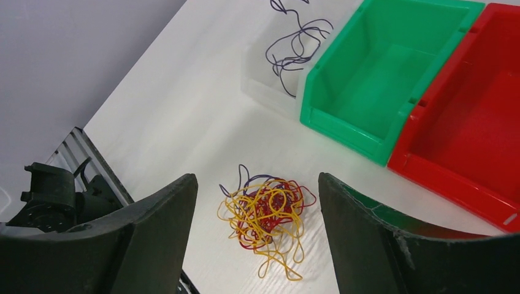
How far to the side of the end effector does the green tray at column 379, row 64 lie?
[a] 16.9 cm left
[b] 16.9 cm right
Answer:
[b]
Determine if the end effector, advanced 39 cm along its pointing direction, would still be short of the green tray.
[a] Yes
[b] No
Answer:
[b]
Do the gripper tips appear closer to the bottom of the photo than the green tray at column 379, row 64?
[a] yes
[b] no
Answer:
[a]
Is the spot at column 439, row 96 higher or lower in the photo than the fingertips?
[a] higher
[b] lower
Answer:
[a]
